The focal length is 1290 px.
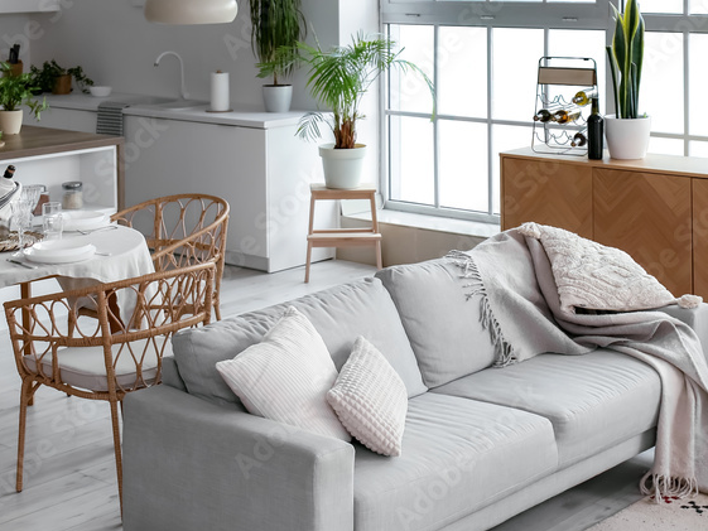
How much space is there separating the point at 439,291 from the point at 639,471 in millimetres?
996

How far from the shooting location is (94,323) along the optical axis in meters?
6.66

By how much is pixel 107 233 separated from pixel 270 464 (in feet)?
6.42

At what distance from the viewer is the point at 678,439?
14.6ft

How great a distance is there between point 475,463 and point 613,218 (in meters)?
2.97

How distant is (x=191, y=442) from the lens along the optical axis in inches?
141

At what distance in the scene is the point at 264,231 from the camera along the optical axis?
7.75 meters

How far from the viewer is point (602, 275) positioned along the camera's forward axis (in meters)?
4.70

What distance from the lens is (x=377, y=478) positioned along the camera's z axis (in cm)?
348

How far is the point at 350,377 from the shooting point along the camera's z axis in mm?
3760

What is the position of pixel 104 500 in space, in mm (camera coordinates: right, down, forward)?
(-858, 806, 4478)

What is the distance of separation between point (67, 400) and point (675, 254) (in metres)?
2.90

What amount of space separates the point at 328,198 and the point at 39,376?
338cm

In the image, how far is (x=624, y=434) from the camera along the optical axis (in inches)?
169

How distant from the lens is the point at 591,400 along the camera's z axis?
163 inches

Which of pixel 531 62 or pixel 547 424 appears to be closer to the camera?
pixel 547 424

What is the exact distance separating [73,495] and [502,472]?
1.60 meters

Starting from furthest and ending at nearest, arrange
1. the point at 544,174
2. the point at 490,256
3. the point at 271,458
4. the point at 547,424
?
the point at 544,174, the point at 490,256, the point at 547,424, the point at 271,458

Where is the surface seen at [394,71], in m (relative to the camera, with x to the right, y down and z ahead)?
(0.25, -1.21, 8.06)

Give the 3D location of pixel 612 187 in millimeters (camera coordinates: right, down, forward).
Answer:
(1279, -387, 6381)

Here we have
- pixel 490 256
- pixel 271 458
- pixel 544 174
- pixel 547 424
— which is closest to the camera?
pixel 271 458

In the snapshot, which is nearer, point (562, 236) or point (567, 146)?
point (562, 236)

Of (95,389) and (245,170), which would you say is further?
(245,170)
